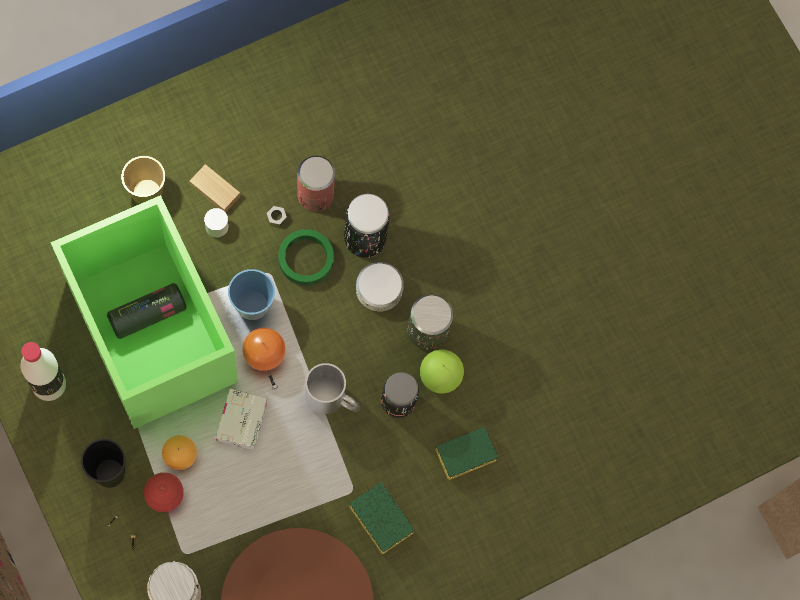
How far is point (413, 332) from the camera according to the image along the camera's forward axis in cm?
314.5

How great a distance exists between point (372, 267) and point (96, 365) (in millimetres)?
520

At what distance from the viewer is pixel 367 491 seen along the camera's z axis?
309.5 centimetres

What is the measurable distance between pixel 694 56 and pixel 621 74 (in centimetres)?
14.7

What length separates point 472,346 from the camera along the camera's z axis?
10.538 feet

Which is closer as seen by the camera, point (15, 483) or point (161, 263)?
point (161, 263)

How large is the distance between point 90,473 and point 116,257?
1.294 feet

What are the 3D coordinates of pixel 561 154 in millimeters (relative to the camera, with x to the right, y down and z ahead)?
(301, -271, 3327)

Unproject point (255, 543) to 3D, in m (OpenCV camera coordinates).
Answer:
(-0.248, 0.419, 3.070)

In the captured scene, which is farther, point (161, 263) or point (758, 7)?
point (758, 7)

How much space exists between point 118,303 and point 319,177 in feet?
1.40

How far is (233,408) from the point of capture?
312.7cm

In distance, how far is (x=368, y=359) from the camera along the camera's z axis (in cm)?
319.4

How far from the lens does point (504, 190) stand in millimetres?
3300

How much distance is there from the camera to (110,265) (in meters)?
3.20

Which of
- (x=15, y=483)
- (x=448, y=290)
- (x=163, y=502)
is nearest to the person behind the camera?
(x=163, y=502)

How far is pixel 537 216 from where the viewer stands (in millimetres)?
3289
